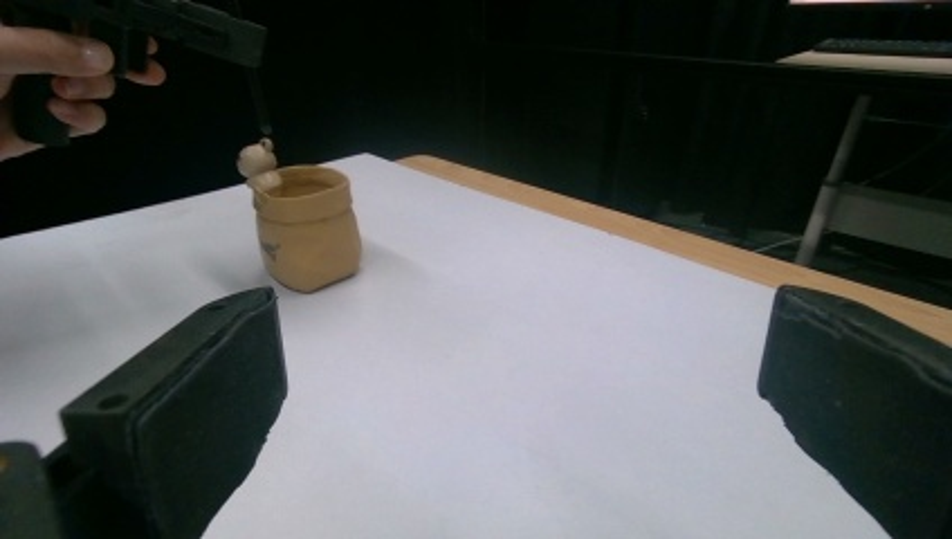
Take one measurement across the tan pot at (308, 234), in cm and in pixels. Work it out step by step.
Physical size: about 7.0 cm
Edges: (260, 236), (355, 218)
Size in pixels = sqrt((355 - 260)^2 + (236 - 218)^2) = 97 px
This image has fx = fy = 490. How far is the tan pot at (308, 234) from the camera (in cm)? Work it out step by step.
Distance = focal length * physical size / size in pixels = 490 * 7.0 / 97 = 35.4 cm
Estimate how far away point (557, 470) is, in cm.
23.1
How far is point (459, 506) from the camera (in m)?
0.21
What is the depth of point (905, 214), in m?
1.30
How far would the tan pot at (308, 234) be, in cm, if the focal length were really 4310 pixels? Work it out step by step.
Distance = focal length * physical size / size in pixels = 4310 * 7.0 / 97 = 311.0 cm
